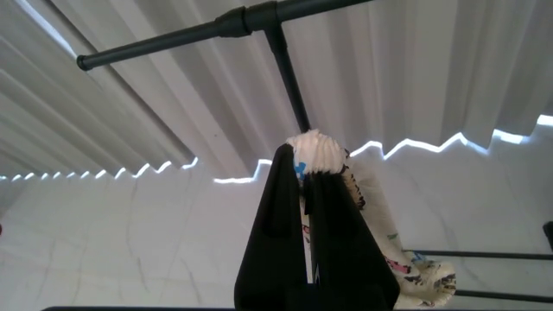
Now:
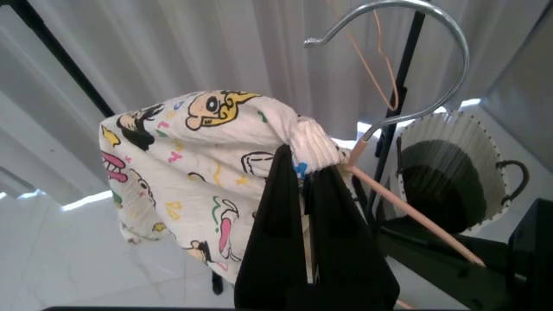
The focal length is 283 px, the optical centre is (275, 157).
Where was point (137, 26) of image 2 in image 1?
[316, 18]
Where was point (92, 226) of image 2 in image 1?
[235, 209]
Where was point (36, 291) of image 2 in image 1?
[190, 256]
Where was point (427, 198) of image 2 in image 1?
out of view
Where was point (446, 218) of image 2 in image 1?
out of view
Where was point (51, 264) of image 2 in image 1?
[201, 236]
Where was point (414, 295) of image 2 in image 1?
out of view
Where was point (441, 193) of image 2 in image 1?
out of view
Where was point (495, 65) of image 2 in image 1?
out of view
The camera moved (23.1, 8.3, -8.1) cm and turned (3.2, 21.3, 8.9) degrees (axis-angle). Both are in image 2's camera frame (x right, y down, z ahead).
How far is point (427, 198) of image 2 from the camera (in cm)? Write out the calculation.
Same point in image 1: out of view, so can't triangulate
Depth ≈ 122.8 cm
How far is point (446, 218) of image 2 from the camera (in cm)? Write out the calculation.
Same point in image 1: out of view, so can't triangulate
Depth ≈ 114.7 cm
